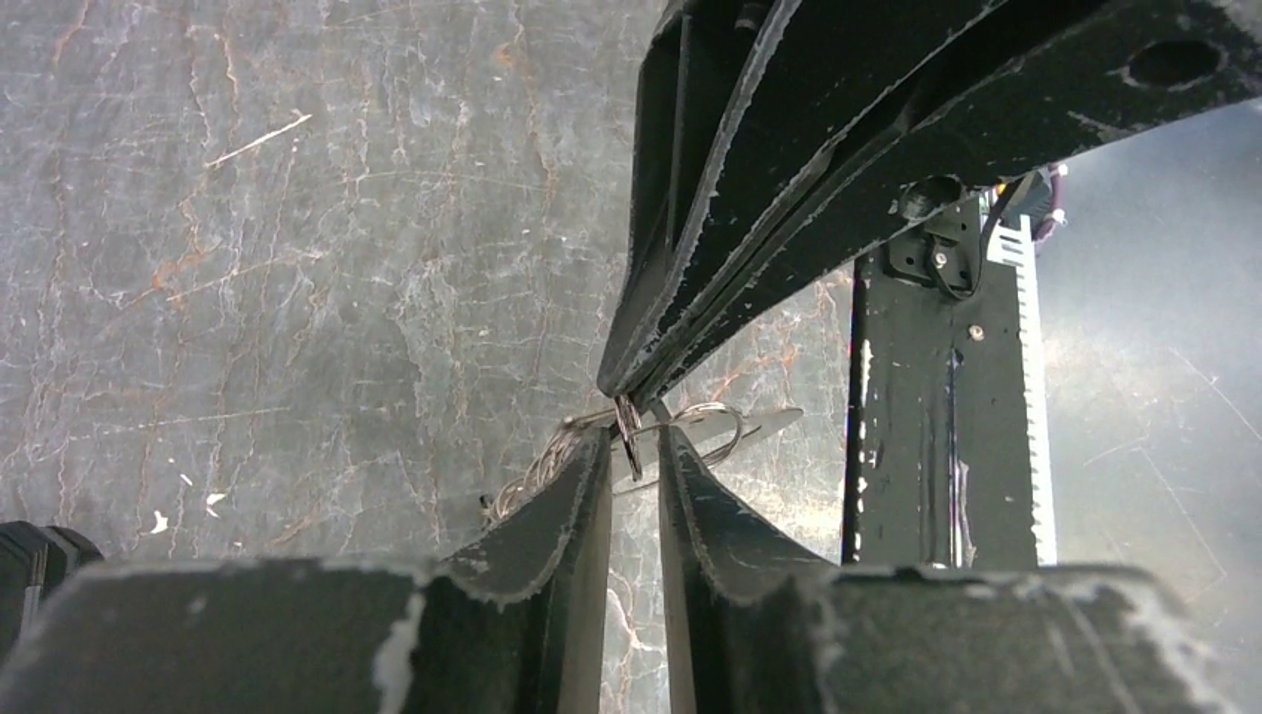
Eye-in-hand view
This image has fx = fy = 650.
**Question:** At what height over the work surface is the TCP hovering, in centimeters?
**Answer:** 20.7 cm

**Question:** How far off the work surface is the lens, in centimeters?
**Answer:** 35.1 cm

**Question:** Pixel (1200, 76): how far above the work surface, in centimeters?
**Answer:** 30.9 cm

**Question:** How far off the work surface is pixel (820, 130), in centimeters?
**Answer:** 28.5 cm

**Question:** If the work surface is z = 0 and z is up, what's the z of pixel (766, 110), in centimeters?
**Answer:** 28.5 cm

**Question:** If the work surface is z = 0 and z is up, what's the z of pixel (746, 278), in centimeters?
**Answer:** 25.4 cm

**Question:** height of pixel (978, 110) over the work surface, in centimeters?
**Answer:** 29.5 cm

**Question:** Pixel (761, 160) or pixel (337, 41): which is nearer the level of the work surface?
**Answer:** pixel (337, 41)

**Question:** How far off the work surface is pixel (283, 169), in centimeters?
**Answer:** 0.0 cm

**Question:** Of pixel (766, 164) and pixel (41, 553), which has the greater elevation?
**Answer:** pixel (766, 164)

